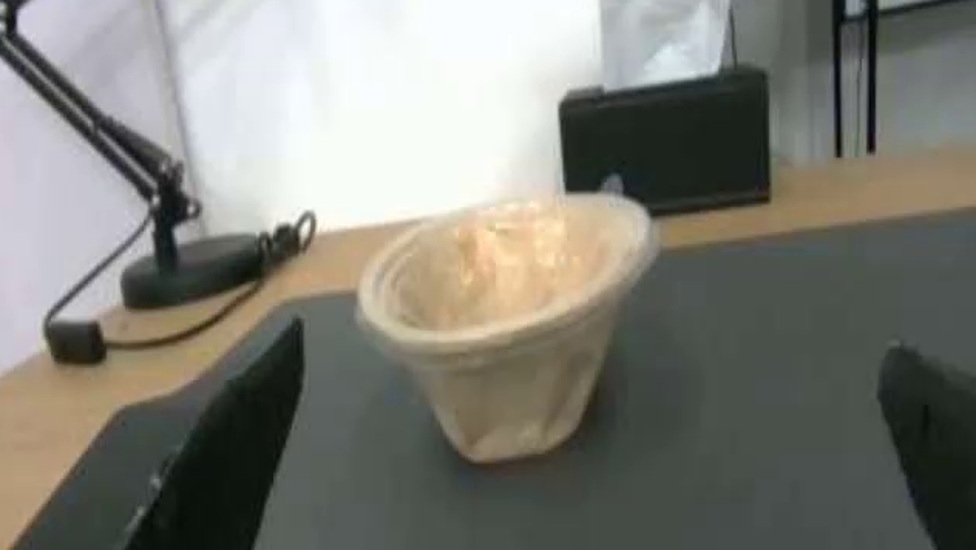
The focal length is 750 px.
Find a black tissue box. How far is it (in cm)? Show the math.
Location: (680, 145)
Edges: (563, 157), (768, 132)
Size in the image = √((768 - 563)² + (157 - 132)²) = 207 px
Real size ≈ 19.3 cm
Distance from the camera = focal length × real size / size in the image = 750 × 19.3 / 207 = 69.9 cm
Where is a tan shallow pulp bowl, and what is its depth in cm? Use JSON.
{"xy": [494, 373], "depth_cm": 32.1}
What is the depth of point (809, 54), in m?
2.840
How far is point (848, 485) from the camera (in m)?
0.309
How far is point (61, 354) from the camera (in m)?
0.628
